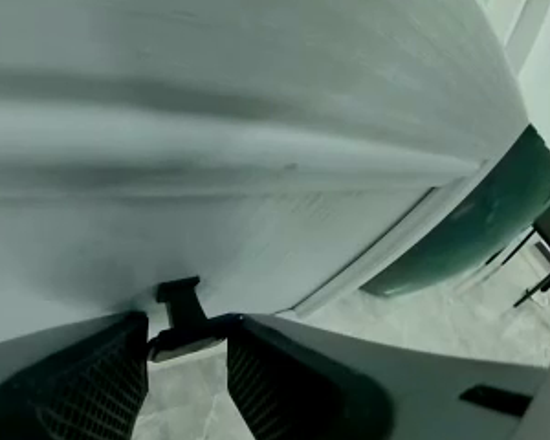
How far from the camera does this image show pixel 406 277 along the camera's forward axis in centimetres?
84.9

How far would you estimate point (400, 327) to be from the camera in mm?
959

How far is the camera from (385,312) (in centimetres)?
95.4

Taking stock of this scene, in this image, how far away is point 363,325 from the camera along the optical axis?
87.3cm

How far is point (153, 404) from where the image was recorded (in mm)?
436

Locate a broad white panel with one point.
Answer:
[72,44]
